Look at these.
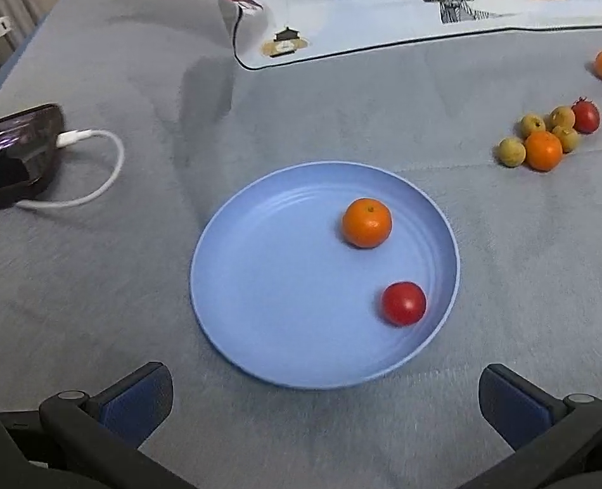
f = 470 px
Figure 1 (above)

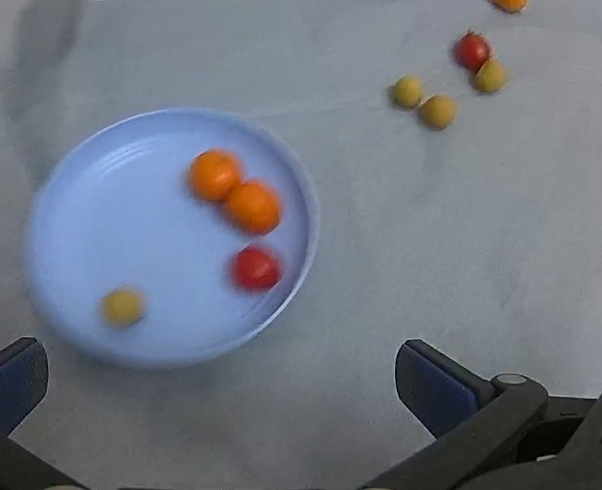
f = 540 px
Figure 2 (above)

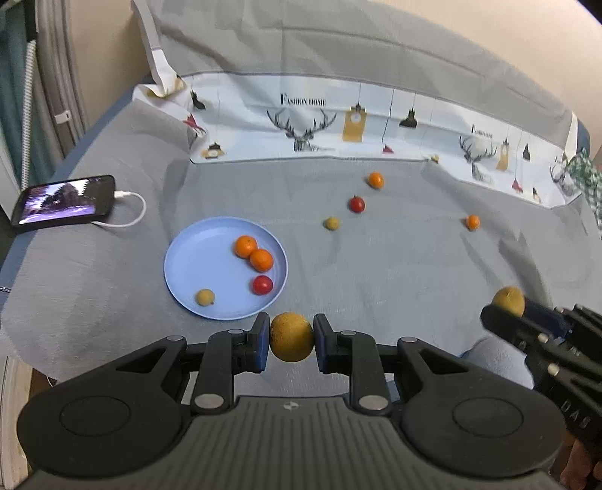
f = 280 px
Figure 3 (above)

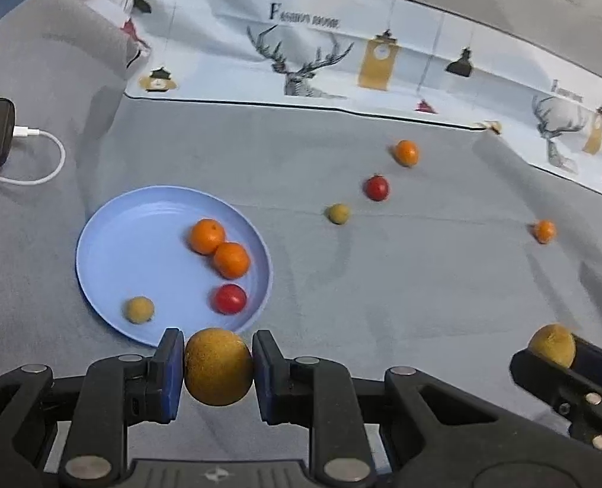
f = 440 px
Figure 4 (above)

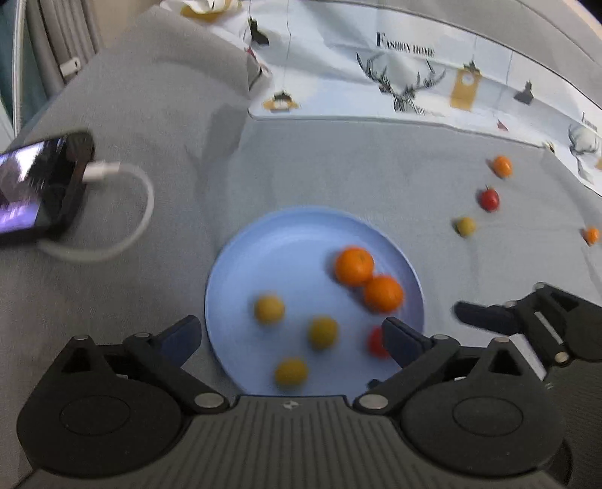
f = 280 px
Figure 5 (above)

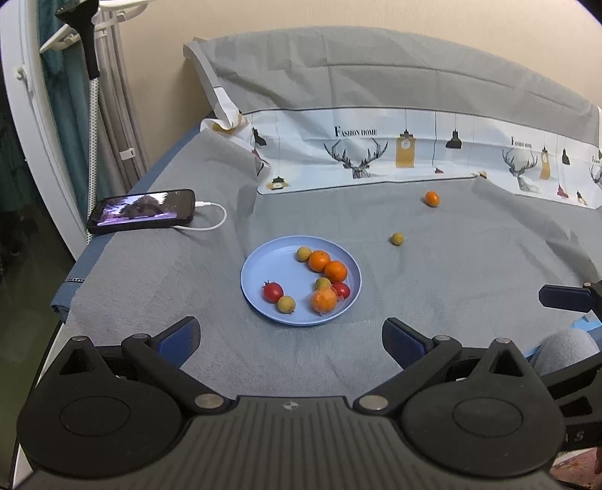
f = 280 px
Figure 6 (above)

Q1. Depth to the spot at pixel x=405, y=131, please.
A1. Its depth is about 713 millimeters.

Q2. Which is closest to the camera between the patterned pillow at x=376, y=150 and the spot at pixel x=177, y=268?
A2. It's the spot at pixel x=177, y=268.

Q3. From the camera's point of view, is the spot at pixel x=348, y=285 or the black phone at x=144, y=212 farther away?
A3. The spot at pixel x=348, y=285 is more distant.

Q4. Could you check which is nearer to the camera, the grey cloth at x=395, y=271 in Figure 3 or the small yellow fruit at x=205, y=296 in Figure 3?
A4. The small yellow fruit is nearer the lens.

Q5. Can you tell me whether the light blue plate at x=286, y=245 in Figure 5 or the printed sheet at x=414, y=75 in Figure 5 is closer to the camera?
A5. The light blue plate, it seems.

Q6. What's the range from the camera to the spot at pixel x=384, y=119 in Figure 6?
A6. Estimated at 698 millimeters.

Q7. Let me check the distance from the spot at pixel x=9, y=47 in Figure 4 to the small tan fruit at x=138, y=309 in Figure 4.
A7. Approximately 291 millimeters.

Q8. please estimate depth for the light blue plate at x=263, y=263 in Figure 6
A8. 488 millimeters.

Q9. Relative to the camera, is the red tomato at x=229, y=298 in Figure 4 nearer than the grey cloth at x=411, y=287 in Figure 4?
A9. yes

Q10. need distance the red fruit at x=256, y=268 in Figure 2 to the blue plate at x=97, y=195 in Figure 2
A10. I get 135 millimeters.

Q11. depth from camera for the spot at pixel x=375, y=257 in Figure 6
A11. Maybe 517 millimeters.

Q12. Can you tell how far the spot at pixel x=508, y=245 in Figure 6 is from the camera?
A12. Depth: 516 millimeters.

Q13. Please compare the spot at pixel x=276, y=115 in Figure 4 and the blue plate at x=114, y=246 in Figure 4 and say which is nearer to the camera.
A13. That would be the blue plate at x=114, y=246 in Figure 4.

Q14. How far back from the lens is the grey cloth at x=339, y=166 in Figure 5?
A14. The camera is 355 millimeters from the grey cloth at x=339, y=166 in Figure 5.

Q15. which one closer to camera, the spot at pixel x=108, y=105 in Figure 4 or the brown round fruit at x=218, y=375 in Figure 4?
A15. The brown round fruit at x=218, y=375 in Figure 4 is the nearer one.

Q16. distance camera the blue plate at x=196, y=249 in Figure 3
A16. Somewhere near 452 millimeters.

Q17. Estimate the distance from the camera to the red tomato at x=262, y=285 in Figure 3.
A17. Around 417 millimeters.

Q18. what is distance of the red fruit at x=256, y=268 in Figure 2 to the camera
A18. Depth: 334 millimeters.

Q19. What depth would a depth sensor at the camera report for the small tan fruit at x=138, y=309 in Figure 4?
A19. About 377 millimeters from the camera.

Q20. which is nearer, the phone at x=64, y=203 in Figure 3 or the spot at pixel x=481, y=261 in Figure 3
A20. The phone at x=64, y=203 in Figure 3 is closer to the camera.

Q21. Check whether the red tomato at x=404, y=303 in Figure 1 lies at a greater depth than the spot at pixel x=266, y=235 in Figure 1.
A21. no

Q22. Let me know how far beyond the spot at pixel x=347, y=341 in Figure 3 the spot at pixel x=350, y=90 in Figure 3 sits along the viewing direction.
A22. About 540 millimeters further away.

